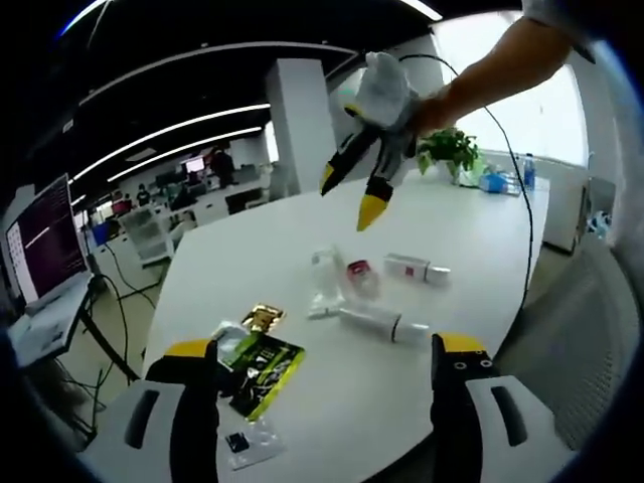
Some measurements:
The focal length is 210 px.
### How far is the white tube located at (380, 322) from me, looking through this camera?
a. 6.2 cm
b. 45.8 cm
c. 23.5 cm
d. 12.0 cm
c

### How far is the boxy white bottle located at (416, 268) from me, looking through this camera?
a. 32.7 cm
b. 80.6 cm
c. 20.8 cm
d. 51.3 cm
a

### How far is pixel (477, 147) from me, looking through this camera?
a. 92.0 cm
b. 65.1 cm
a

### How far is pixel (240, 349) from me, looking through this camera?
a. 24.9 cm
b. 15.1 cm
a

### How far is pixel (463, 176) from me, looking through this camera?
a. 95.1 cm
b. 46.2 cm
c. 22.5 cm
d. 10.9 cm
a

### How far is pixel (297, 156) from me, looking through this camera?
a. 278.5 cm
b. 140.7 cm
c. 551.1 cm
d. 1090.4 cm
a

